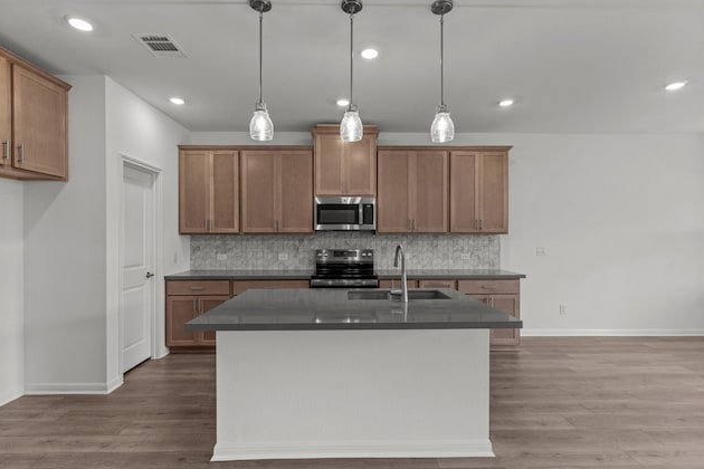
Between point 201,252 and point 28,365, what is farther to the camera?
point 201,252

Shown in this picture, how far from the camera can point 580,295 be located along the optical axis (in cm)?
518

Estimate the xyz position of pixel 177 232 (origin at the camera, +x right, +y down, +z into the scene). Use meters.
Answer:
(-2.00, -0.02, 4.68)

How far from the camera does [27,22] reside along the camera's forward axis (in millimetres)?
2494

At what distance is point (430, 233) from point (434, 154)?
0.94 m

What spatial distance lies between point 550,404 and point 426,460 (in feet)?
4.38

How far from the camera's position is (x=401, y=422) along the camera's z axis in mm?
2312

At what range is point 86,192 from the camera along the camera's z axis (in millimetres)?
3261

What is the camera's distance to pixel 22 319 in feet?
10.6

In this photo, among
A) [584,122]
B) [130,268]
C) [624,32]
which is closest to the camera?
[624,32]

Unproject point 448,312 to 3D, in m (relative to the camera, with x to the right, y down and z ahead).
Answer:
(0.52, 0.42, 2.19)

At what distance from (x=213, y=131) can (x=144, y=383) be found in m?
3.04

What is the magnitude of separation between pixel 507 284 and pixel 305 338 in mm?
2981

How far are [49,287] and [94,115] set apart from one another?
1.42 m

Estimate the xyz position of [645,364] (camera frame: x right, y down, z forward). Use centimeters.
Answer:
(290, 128, 402)

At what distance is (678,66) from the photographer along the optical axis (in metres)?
3.14

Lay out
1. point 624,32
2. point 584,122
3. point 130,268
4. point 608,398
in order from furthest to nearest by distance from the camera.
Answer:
point 584,122 → point 130,268 → point 608,398 → point 624,32

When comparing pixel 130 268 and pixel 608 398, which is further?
pixel 130 268

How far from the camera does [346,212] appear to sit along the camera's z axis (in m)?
4.69

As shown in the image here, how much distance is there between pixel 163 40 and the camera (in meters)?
2.71

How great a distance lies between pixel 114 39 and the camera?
269 centimetres

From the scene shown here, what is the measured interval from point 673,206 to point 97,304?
6499 mm

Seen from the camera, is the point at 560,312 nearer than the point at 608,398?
No
